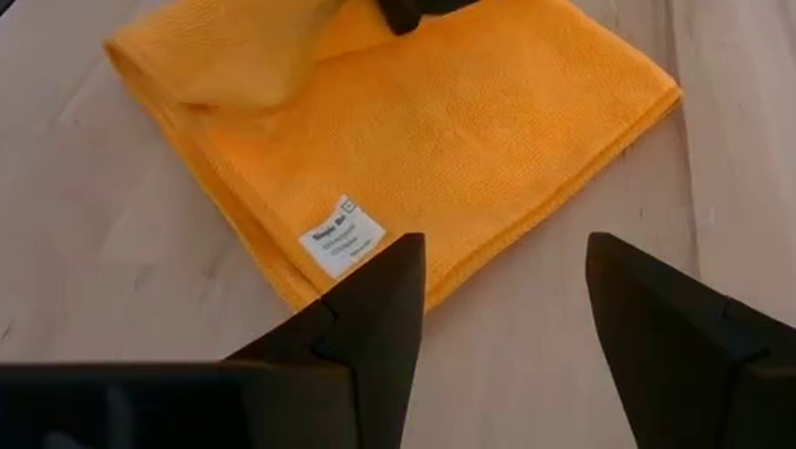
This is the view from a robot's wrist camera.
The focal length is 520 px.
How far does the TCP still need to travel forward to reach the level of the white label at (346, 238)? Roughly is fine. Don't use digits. eight centimetres
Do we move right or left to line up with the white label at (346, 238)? left
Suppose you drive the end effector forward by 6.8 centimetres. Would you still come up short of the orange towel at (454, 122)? yep
